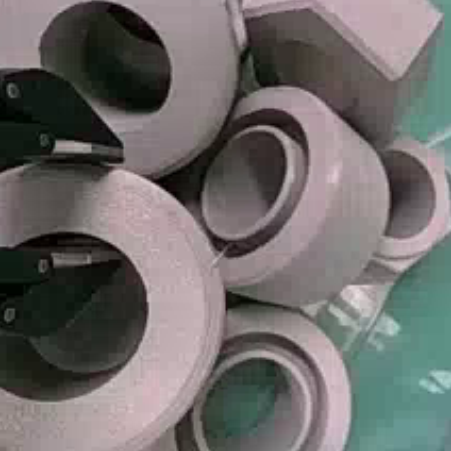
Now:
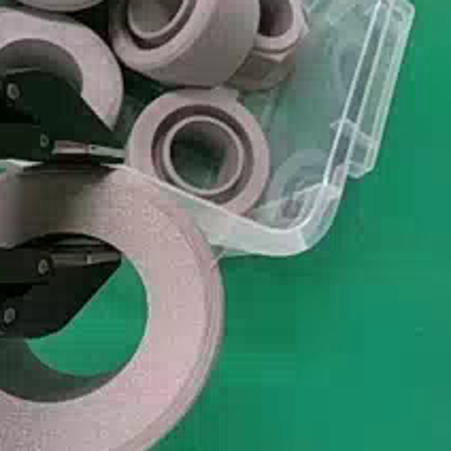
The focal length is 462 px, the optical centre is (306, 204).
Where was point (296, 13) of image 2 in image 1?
[440, 202]
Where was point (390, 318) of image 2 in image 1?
out of view
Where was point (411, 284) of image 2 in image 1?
out of view
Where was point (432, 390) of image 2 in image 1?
out of view
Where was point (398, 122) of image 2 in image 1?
out of view
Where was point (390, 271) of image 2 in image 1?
out of view
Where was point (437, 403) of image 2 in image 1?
out of view
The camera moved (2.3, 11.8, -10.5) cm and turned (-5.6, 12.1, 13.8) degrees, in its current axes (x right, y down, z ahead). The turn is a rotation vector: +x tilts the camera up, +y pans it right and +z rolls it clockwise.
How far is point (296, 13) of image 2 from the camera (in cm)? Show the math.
In image 1: (440, 202)
Lens distortion: small
Without the rotation = (440, 202) rotated by (5.6, -12.1, -13.8) degrees = (331, 138)
Shift in y = 138 - 13 = 125 px
Pixels from centre = 138 - 204 = -66 px
Depth = (focal length × move down - pixels from centre × move ahead) / shift = (462 × 11.8 - (-66) × (-10.5)) / 125 = (5451.6 - 693) / 125 = 4758.6 / 125 = 38.1 cm
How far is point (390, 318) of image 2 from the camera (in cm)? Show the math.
In image 1: out of view, so can't triangulate
Estimated depth ≈ 42.9 cm
